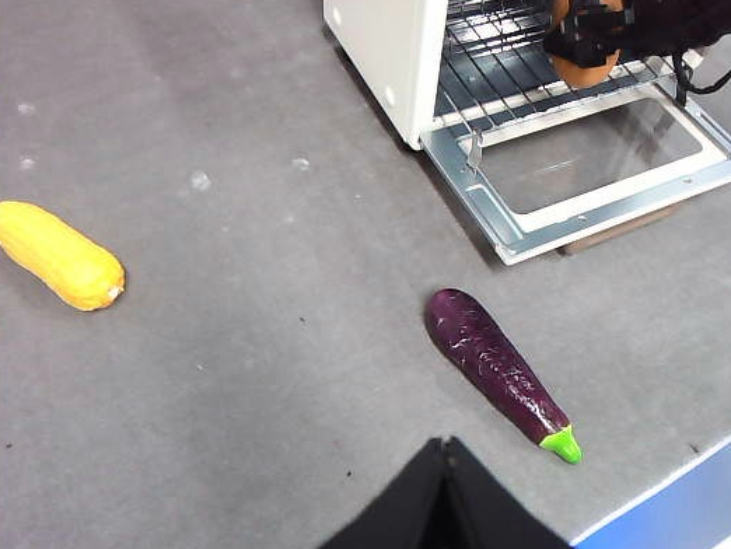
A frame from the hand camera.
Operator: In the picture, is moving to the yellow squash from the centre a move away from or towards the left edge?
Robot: Towards.
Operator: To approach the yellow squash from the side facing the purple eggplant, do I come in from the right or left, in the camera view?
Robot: Right.
